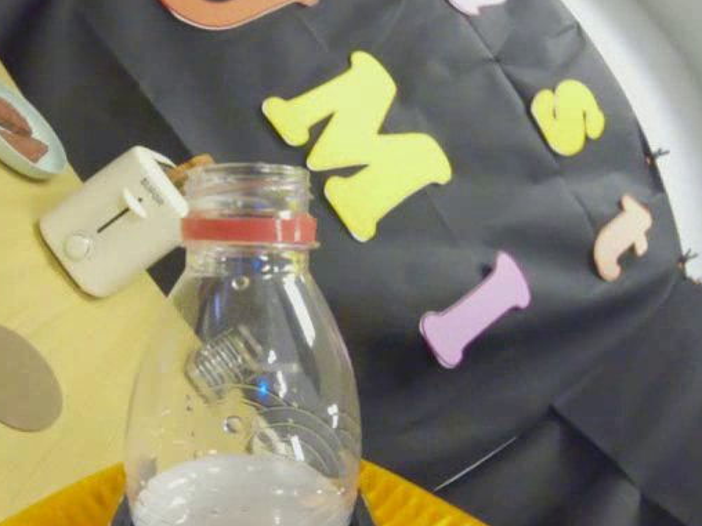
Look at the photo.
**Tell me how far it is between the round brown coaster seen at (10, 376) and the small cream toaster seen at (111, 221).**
8.6 inches

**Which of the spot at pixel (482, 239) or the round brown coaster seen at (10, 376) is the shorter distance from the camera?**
The round brown coaster seen at (10, 376)

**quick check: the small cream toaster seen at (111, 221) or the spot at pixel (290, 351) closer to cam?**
The spot at pixel (290, 351)

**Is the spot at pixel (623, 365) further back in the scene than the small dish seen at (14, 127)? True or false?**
True

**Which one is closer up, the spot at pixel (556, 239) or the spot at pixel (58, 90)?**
The spot at pixel (58, 90)

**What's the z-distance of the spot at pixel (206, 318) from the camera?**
3.7 inches

